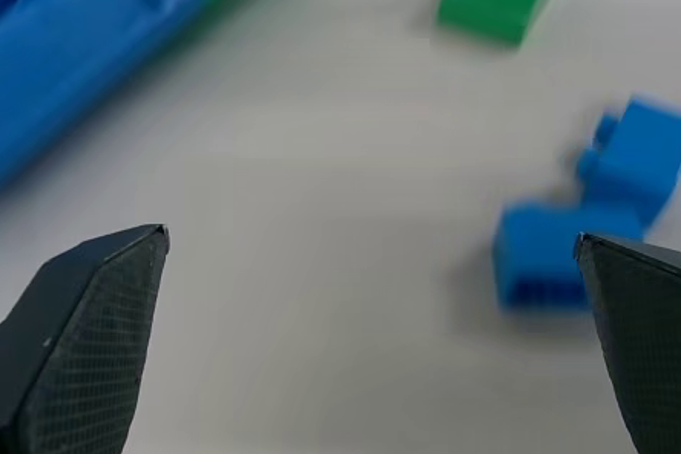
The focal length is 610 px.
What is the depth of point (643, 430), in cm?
8.2
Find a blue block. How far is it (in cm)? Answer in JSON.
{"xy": [632, 164], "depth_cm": 15.5}
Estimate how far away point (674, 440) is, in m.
0.075
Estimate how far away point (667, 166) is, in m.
0.154
